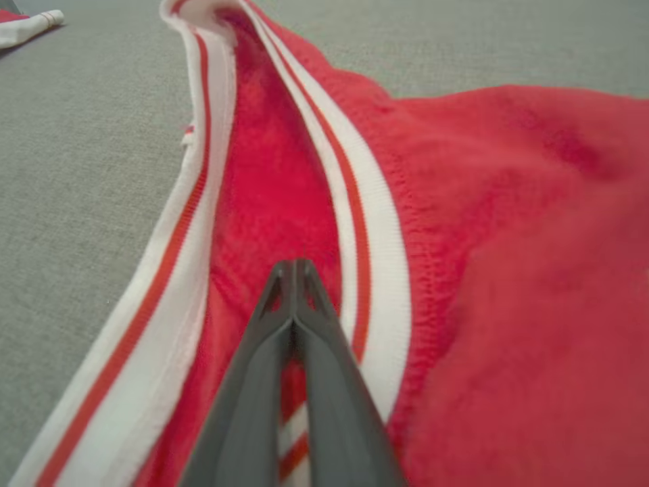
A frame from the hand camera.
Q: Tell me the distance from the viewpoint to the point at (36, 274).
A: It's about 0.122 m away.
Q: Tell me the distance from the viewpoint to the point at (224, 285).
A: It's about 0.109 m away.
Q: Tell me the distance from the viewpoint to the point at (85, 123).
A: It's about 0.178 m away.
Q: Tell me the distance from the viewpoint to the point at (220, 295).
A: It's about 0.108 m away.
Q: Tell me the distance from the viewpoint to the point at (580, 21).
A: It's about 0.216 m away.
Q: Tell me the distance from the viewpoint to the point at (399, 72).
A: It's about 0.186 m away.
